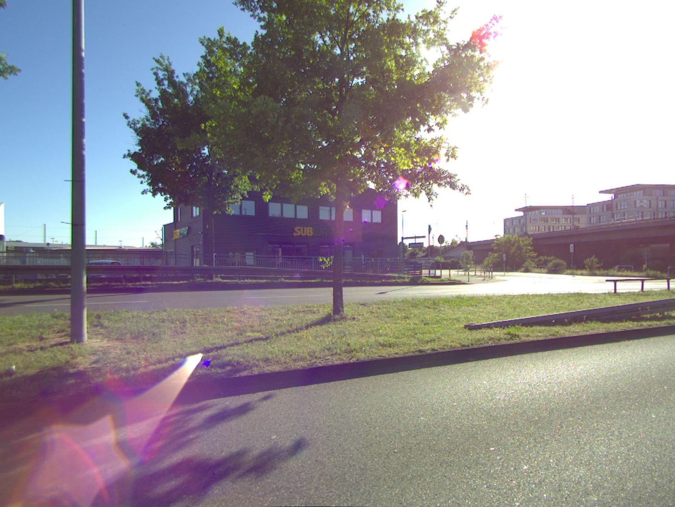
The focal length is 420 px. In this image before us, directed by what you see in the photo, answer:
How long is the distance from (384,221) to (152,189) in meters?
24.0

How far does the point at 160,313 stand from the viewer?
827 centimetres

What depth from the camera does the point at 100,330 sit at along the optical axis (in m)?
6.64

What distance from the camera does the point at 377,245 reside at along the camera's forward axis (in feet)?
119

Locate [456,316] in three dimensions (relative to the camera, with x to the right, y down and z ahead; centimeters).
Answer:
(265, 135, 940)

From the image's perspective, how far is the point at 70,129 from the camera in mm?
5854

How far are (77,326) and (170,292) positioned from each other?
8.13 m

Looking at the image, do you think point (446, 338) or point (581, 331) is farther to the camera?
point (581, 331)

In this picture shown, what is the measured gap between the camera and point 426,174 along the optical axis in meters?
9.06

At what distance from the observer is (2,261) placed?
10377mm

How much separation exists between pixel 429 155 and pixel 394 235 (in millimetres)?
30764

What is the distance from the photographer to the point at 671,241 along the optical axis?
7900 centimetres

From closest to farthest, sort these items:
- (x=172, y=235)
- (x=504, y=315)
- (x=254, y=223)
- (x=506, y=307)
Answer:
1. (x=504, y=315)
2. (x=506, y=307)
3. (x=254, y=223)
4. (x=172, y=235)

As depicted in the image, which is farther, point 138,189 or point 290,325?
point 138,189

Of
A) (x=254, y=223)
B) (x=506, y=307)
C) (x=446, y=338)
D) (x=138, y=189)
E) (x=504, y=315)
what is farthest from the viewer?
(x=254, y=223)

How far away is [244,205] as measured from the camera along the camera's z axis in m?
29.6

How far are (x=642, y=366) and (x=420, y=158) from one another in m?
4.42

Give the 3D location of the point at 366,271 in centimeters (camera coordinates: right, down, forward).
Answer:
(172, 100, 2479)

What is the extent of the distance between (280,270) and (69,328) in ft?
40.0

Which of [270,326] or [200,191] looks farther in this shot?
[200,191]

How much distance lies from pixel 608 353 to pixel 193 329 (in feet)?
22.4

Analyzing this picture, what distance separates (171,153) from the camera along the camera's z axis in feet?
52.8

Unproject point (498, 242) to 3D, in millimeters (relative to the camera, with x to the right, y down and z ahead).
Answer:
(28028, -1849, 74251)
